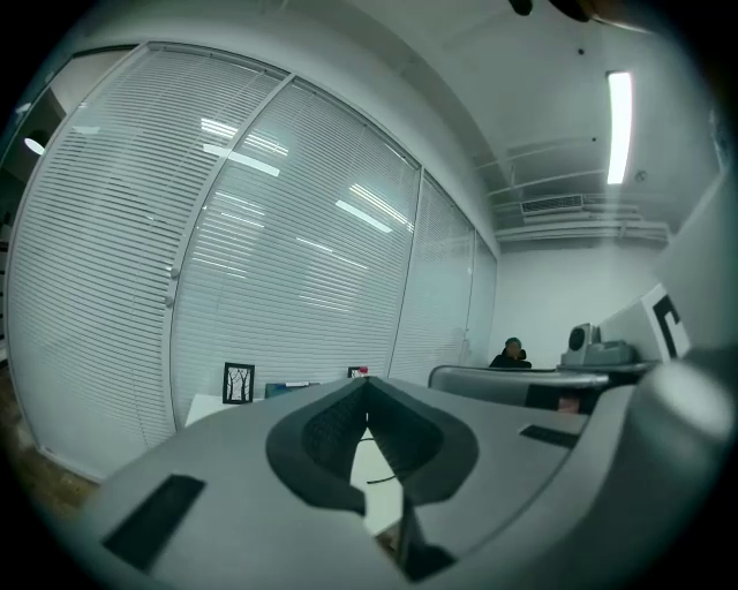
From the camera, how far is the surface at (276, 277)?
2.1 ft
Can you tell how far the surface at (492, 330) is from the camera?
7.9 ft
hey which is further back, the surface at (326, 201) or the surface at (516, 323)
the surface at (516, 323)
Tell me how far into the scene the surface at (518, 216) sits, measured from the camera.
7.3 ft
Is the surface at (526, 240) more in the foreground than the surface at (382, 250)? Yes or no?
no
